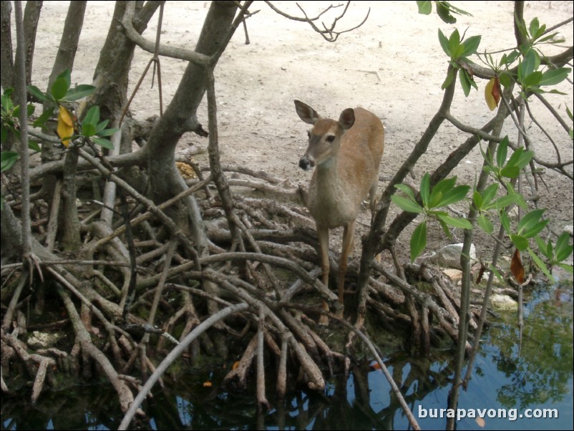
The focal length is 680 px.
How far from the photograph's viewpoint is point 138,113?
880 centimetres

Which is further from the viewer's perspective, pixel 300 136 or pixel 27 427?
pixel 300 136

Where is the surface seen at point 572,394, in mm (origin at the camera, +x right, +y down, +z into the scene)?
(1808, 1133, 4309)

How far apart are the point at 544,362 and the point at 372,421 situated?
4.58ft

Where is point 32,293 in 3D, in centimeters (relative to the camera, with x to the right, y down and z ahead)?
(-199, 61, 534)

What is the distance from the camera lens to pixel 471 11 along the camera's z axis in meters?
12.5

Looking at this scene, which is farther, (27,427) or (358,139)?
(358,139)

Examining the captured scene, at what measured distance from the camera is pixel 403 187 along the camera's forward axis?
3.34 meters

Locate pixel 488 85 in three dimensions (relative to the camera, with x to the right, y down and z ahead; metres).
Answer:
(1.08, -0.70, 3.66)

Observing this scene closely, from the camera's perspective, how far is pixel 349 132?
662 centimetres

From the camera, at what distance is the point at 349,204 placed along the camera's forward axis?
5730mm

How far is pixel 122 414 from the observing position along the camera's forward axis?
4.79 m

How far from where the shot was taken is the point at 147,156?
228 inches

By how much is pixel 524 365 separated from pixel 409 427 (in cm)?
116

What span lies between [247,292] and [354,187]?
136 centimetres

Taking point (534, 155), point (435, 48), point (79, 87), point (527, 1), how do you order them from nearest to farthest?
point (534, 155), point (79, 87), point (435, 48), point (527, 1)

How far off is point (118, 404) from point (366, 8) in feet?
33.5

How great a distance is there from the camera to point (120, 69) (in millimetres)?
5699

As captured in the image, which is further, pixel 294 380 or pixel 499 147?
pixel 294 380

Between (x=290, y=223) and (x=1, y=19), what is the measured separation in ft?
10.7

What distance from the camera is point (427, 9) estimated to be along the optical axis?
2.88m

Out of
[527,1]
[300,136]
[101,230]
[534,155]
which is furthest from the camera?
[527,1]

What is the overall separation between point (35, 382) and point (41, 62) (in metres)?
4.53
